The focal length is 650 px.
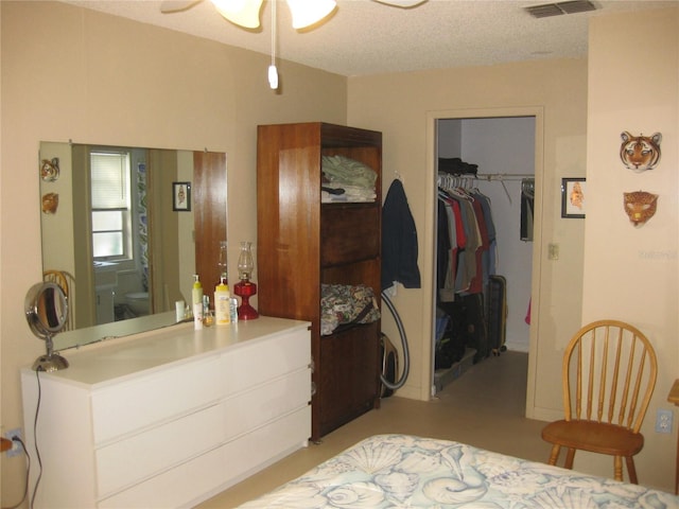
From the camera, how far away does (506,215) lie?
6285 millimetres

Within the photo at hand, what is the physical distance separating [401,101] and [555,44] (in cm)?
128

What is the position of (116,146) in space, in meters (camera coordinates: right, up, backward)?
(-1.11, 0.53, -3.23)

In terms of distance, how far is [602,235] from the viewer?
130 inches

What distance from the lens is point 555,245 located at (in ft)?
14.4

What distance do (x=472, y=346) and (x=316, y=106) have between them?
2664 millimetres

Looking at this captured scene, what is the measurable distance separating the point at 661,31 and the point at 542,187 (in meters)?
1.43

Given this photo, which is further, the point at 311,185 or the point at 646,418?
the point at 311,185

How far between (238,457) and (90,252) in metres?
1.28

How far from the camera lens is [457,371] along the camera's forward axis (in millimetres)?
5465

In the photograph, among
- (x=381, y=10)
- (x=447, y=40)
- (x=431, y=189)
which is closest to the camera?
(x=381, y=10)

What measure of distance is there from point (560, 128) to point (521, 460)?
2.69 metres

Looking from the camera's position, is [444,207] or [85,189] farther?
[444,207]

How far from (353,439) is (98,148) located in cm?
230

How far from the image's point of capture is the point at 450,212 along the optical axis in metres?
5.24

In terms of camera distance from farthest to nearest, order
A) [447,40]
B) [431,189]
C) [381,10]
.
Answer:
[431,189] > [447,40] > [381,10]

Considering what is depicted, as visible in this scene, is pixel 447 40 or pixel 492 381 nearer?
pixel 447 40

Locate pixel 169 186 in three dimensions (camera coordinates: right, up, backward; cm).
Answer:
(-92, 37, -353)

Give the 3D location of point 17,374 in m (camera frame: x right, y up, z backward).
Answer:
(-1.41, -0.53, -2.85)

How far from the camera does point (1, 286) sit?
2.77 m

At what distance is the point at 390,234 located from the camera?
191 inches

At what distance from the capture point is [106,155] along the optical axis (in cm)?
319

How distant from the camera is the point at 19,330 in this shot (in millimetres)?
2848
